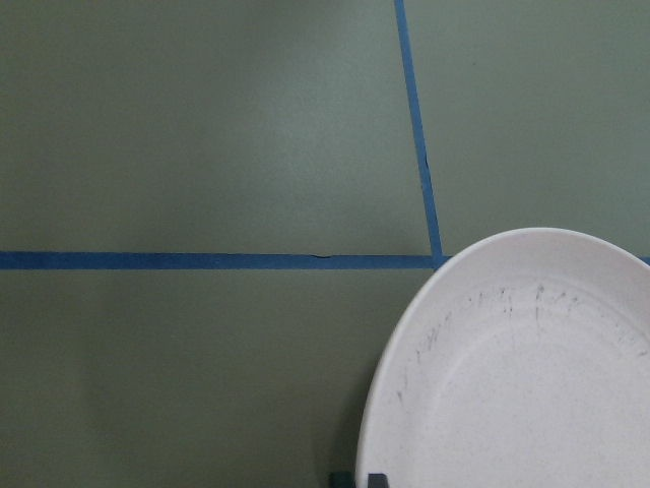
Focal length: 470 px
Estimate the camera's range to the pink plate at (508, 377). In inches, please. No need to be exact. Say it as you would aloud. Nine inches
Depth comparison between the surface at (403, 266) and the surface at (187, 437): which is farther? The surface at (403, 266)
Less than 9 inches between the lens and the surface at (518, 99)? Nope
